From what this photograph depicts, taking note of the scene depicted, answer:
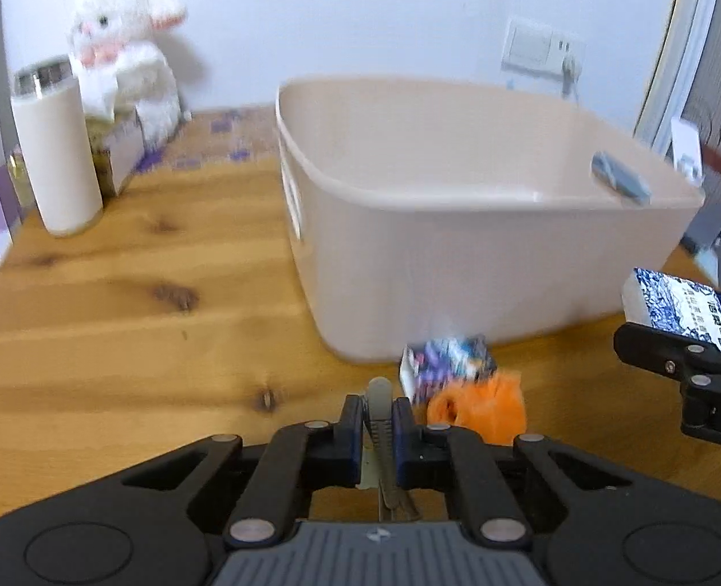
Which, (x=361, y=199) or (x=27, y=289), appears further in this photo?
(x=27, y=289)

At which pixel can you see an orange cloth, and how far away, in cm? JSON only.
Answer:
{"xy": [484, 407], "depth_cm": 20.1}

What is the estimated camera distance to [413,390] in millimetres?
227

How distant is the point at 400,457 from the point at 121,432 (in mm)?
181

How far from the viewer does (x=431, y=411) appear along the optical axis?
0.679 feet

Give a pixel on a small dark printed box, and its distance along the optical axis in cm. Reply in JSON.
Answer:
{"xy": [447, 366], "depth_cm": 22.8}

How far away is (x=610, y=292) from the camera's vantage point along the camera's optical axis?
260 mm

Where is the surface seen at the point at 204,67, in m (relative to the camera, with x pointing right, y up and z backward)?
(-0.224, 0.319, -0.517)

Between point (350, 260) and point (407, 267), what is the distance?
0.026 metres

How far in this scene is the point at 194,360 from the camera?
0.800ft

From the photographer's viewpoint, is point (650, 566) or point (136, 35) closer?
point (650, 566)

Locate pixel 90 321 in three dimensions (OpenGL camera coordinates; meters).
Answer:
(-0.189, -0.018, -0.256)

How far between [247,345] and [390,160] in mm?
208

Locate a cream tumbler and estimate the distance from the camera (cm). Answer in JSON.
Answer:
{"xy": [59, 158], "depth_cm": 28.3}

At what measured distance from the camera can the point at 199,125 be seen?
51.4 cm

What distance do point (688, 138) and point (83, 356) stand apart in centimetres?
85.6

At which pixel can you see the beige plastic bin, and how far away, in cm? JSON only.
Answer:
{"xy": [469, 251], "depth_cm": 18.9}

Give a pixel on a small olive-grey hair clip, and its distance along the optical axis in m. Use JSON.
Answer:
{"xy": [379, 400], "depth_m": 0.133}

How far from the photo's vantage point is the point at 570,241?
0.660ft

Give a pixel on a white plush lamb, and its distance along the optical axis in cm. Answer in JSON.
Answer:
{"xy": [123, 61], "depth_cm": 36.9}

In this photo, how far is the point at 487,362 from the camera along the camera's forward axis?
0.760 feet

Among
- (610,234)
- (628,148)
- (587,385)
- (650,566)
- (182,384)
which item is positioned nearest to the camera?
(650,566)

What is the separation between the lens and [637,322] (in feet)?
0.558
